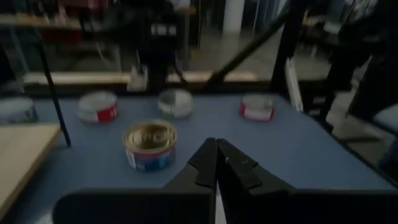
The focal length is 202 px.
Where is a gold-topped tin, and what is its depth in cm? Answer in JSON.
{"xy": [150, 146], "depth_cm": 30.7}
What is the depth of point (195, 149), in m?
0.370
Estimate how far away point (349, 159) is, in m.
0.372
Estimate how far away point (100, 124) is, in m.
0.416
